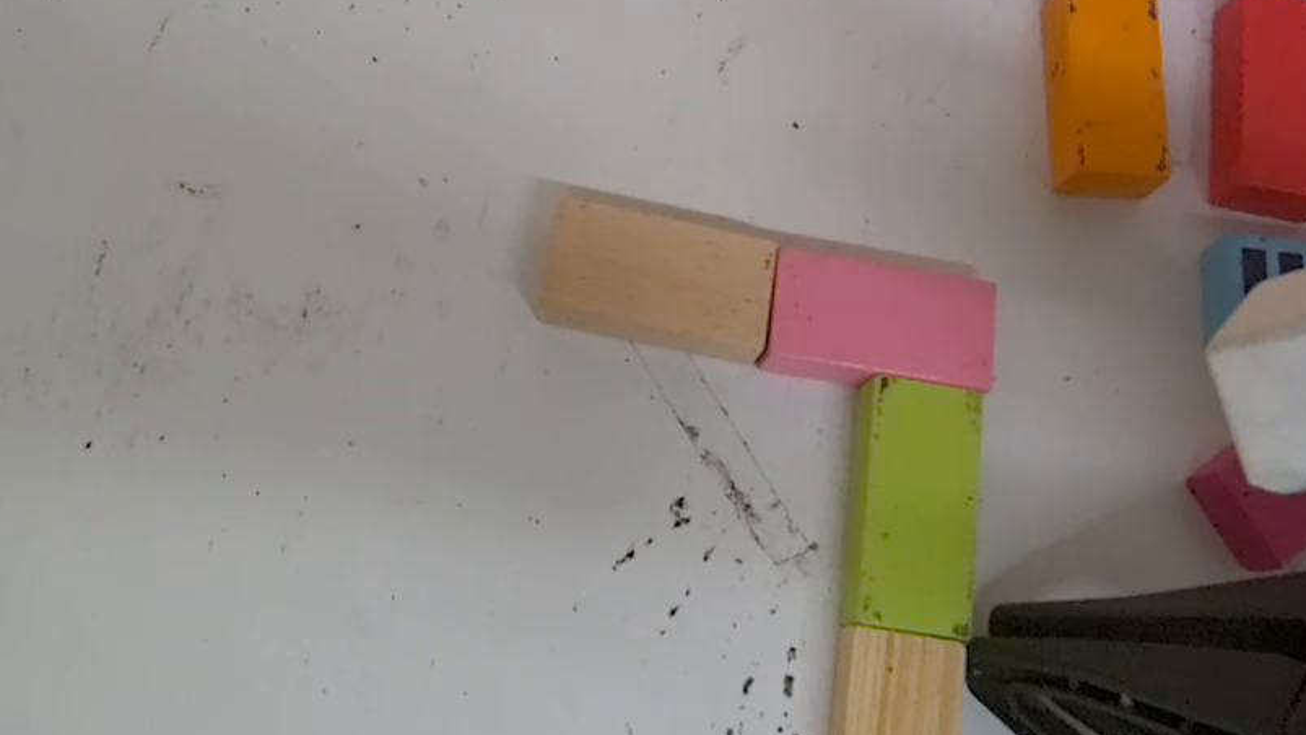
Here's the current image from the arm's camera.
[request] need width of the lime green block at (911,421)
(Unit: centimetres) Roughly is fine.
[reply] The lime green block at (911,421): about 3 centimetres.
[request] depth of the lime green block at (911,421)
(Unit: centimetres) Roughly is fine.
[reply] Somewhere near 28 centimetres.
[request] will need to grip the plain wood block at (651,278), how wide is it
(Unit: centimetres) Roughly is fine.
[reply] I'd estimate 3 centimetres.
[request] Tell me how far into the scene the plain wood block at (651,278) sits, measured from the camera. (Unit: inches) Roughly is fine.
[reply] It's roughly 11 inches from the lens.
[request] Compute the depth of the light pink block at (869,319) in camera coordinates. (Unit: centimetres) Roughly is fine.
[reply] Somewhere near 28 centimetres.
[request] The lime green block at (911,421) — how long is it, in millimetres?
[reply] Looks like 59 millimetres.
